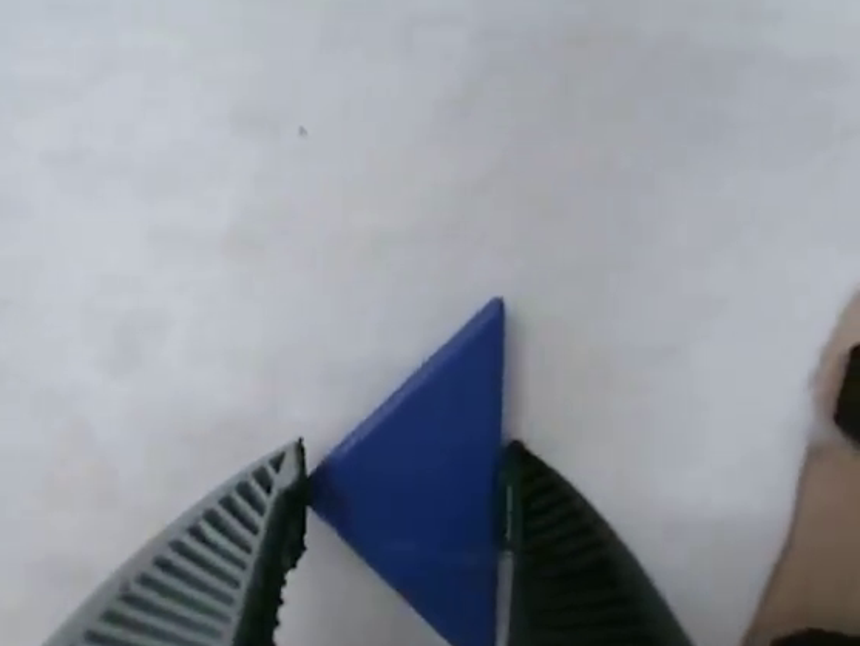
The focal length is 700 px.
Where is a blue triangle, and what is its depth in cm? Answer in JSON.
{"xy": [405, 490], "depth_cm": 11.6}
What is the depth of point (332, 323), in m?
0.119
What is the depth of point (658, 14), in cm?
10.7
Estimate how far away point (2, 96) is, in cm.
12.0
